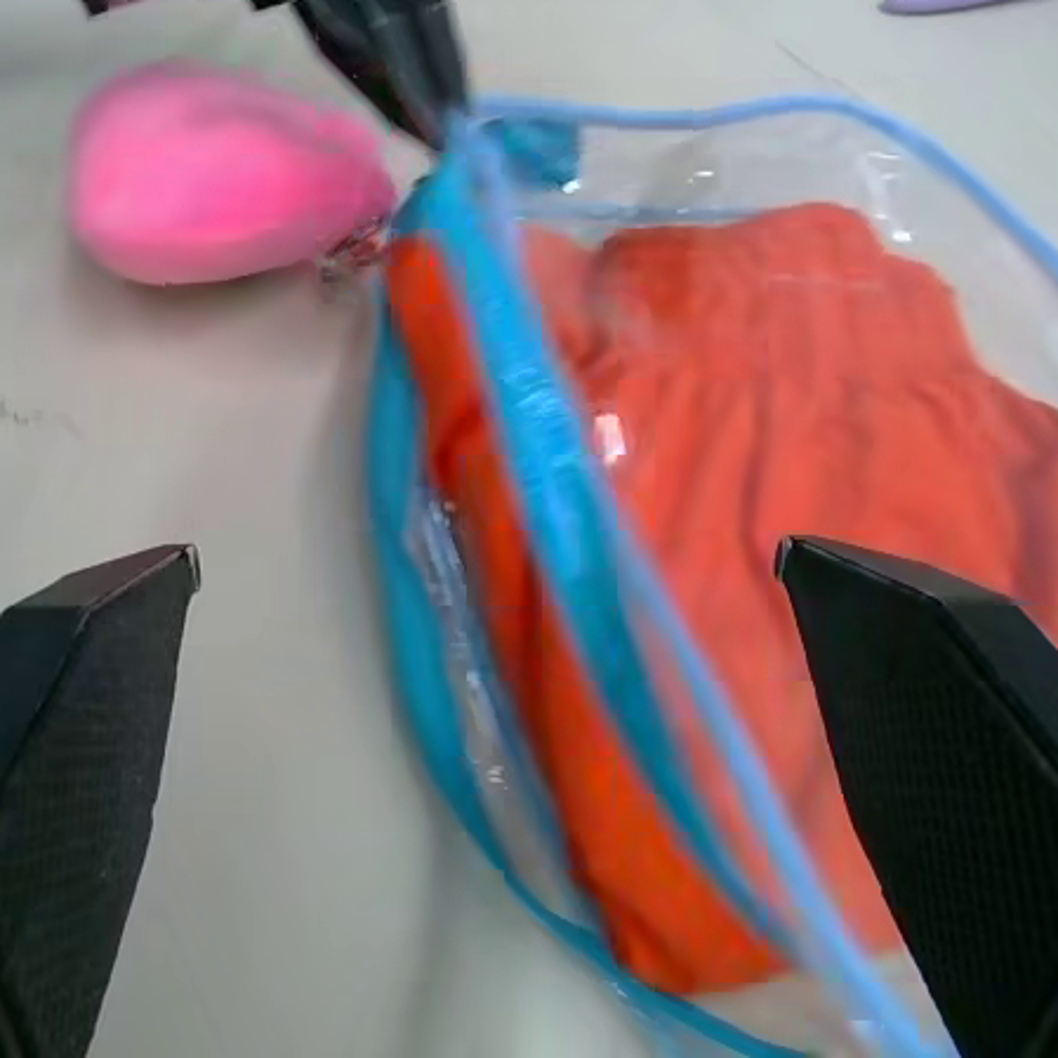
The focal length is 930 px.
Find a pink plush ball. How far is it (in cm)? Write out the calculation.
Pixel: (208, 175)
Opposite edges: (71, 173), (385, 173)
Apparent span = 385 − 71 = 314 px
Physical span ≈ 8.6 cm
Distance from the camera = focal length × physical span ÷ apparent span = 930 × 8.6 ÷ 314 = 25.5 cm
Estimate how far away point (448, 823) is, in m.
0.196
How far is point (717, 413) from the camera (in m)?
0.241
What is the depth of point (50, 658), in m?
0.069
